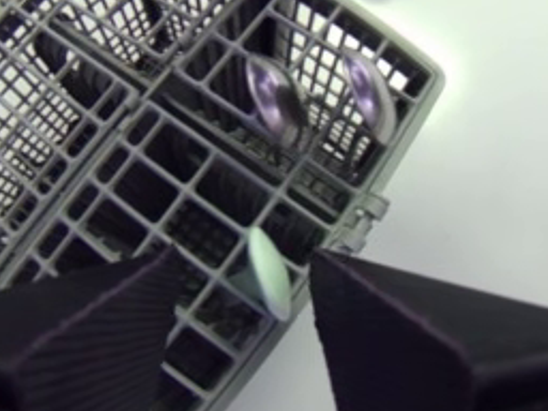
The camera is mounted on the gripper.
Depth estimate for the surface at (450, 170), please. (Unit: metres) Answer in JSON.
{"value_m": 0.265}
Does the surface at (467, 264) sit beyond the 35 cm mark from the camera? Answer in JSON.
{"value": false}
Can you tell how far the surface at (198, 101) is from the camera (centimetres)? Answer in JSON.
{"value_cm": 14.6}
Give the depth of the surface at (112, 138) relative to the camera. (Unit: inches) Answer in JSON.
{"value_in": 5.4}
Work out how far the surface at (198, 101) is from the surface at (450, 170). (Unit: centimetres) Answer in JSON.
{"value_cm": 17.3}
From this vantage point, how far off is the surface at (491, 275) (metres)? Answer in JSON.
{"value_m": 0.254}
